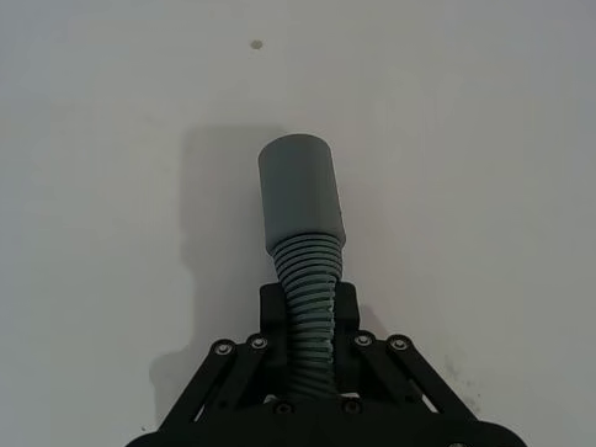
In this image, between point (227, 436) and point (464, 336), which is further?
point (464, 336)

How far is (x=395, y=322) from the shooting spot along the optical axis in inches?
6.29

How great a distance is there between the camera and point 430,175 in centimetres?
18.0

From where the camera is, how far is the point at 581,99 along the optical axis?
0.644 feet

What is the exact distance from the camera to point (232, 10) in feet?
0.681

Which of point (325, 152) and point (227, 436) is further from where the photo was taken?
point (325, 152)

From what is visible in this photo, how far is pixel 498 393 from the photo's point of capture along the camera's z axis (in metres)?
0.152

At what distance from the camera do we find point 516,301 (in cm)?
16.4

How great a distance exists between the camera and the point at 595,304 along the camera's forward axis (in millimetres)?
164

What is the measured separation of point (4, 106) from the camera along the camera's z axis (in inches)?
7.32

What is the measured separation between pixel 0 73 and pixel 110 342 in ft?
0.399

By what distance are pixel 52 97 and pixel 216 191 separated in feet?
0.256

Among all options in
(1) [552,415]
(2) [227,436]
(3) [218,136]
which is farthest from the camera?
(3) [218,136]

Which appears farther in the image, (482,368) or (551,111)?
(551,111)

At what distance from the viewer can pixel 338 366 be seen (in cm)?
14.4

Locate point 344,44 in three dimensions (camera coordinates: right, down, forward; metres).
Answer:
(0.019, -0.074, 0.202)

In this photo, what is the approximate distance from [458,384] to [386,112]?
0.103 metres

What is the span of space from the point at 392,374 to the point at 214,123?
11.2cm

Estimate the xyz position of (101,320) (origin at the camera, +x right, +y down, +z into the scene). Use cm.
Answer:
(-6.4, 3.2, 15.6)

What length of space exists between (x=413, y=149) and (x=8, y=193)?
0.150 meters

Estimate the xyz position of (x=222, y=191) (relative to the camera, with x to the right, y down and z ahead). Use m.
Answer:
(-0.027, -0.011, 0.175)

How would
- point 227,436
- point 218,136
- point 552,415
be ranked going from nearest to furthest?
point 227,436 → point 552,415 → point 218,136

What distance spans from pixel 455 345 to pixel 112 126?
5.78 inches
